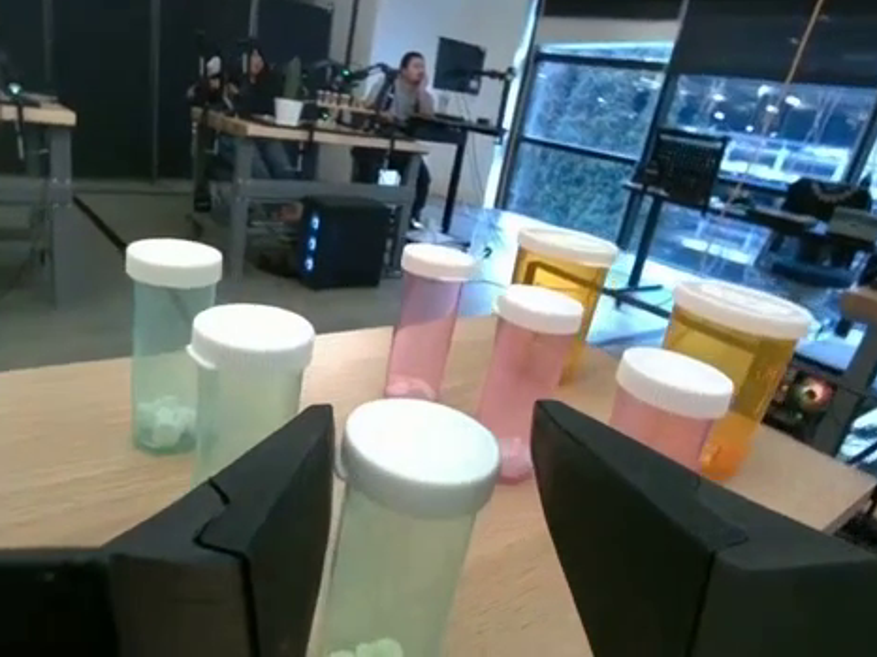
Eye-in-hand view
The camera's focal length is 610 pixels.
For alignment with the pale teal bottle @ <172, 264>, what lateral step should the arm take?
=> Left by 7cm.
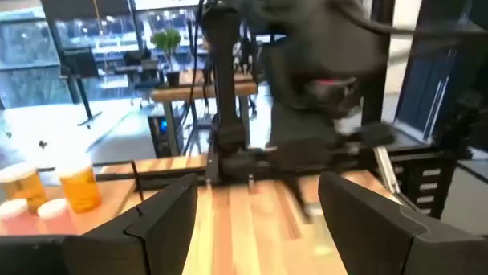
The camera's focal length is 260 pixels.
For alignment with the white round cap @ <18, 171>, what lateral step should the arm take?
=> Left by 30cm.
